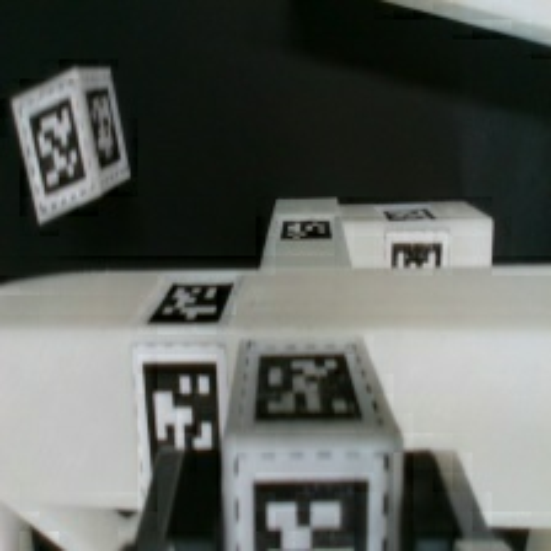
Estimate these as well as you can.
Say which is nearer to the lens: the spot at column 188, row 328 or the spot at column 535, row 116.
The spot at column 188, row 328.
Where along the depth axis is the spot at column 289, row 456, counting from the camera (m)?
0.065 meters.
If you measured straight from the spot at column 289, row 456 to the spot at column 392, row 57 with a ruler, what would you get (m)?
0.144 meters.
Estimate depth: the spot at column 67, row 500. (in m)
0.115 meters.
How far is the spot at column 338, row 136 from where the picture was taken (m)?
0.186 meters.
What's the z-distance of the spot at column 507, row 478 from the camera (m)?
0.102 meters.
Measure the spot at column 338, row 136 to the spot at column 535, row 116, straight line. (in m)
0.089 meters.
